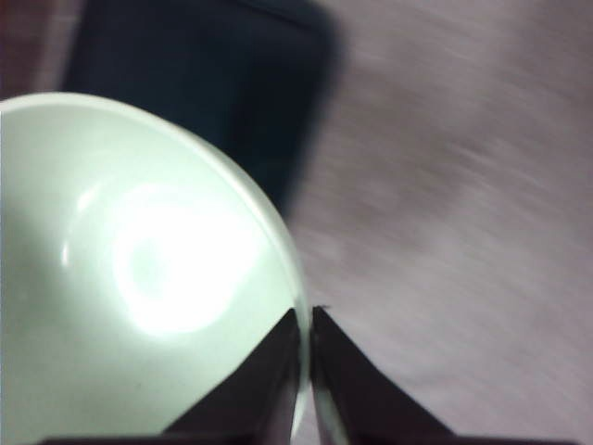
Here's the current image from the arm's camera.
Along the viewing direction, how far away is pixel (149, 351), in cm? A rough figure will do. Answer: 16 cm
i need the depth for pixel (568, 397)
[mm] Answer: 235 mm
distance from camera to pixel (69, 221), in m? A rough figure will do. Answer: 0.15 m
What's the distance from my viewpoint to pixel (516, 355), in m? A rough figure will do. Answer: 0.24 m
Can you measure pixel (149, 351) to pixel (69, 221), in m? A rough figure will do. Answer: 0.06 m
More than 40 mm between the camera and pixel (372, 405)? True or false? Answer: true
